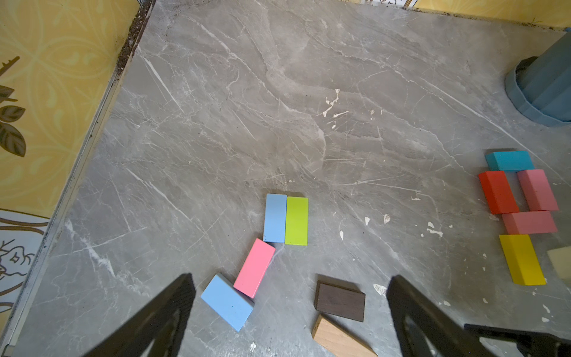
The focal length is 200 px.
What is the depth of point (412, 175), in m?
0.317
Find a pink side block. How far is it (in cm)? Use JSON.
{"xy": [258, 259], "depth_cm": 25.5}
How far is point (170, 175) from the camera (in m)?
0.296
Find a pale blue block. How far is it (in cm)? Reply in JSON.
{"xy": [229, 303], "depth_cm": 24.0}
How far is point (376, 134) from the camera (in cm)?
33.5
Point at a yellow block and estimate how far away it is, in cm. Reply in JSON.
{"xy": [518, 250], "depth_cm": 27.5}
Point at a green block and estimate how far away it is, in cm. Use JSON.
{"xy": [298, 203], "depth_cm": 27.9}
